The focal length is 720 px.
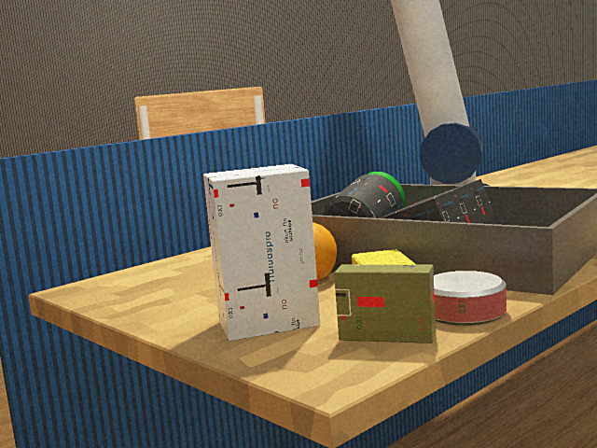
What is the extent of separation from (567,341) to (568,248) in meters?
1.54

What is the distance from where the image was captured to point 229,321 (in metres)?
0.73

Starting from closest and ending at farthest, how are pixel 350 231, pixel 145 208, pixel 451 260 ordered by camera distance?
pixel 451 260, pixel 350 231, pixel 145 208

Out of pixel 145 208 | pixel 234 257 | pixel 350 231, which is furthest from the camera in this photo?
pixel 145 208

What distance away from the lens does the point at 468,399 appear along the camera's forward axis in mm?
1906

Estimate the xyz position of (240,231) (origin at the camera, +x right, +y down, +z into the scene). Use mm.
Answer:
(-58, 8, 715)

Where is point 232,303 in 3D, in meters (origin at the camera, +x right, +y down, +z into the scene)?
(-0.066, 0.080, 0.726)

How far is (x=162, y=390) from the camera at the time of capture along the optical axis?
4.127 ft

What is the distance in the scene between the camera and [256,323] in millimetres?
736

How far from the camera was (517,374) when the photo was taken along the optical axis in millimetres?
2035

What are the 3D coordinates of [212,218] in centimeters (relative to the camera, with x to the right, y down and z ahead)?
(-8.8, -0.5, 73.8)

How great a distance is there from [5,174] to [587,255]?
0.81 m

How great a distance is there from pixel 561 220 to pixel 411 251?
17.6 cm

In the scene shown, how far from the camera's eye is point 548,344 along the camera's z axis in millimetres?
2199

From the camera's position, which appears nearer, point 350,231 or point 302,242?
point 302,242

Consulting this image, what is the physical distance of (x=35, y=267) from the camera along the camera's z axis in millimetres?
1083

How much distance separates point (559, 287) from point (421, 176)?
0.90 meters

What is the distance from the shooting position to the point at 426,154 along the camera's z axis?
4.188 feet

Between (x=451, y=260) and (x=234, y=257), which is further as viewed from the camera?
(x=451, y=260)

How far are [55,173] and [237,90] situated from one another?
136.2 centimetres

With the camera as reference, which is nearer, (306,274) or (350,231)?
(306,274)

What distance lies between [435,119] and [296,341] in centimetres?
68.2

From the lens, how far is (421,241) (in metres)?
0.87
